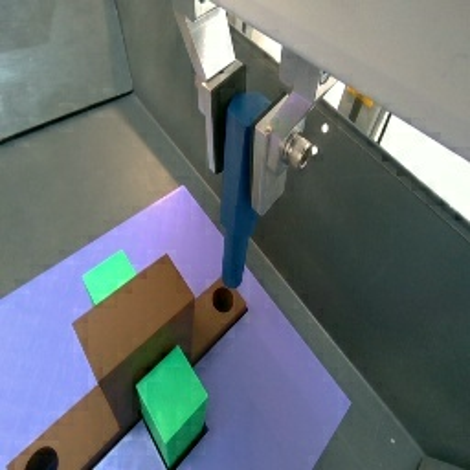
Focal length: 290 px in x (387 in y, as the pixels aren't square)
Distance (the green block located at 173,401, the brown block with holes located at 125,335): 40 millimeters
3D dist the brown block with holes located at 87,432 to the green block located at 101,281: 74 millimeters
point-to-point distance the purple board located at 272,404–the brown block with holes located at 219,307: 78 millimeters
